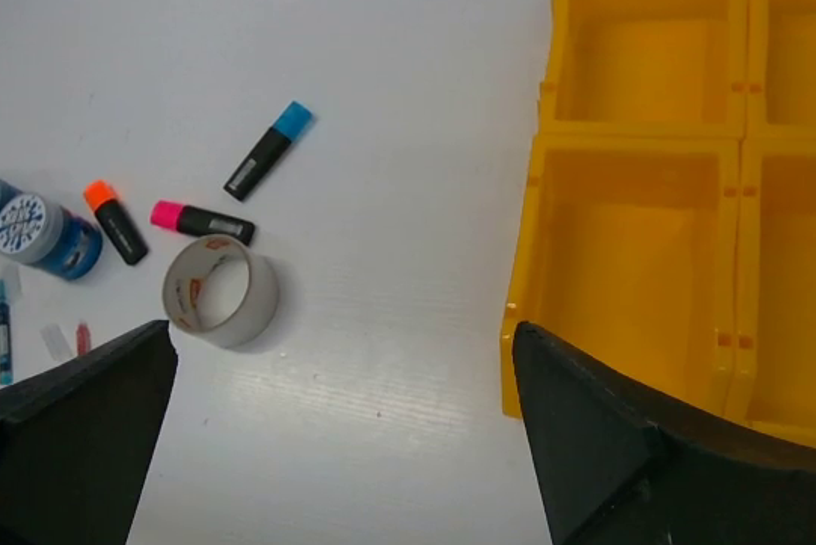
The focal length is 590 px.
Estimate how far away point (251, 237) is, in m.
0.523
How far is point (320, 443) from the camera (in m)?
0.444
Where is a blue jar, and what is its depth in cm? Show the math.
Pixel: (35, 233)
Endpoints: (34, 266), (61, 207)
Size in pixels = sqrt((61 - 34)**2 + (266 - 207)**2) = 65 px
Real size ~ 5.8 cm
Depth = focal length * real size / size in pixels = 590 * 5.8 / 65 = 52.6 cm
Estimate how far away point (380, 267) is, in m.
0.477
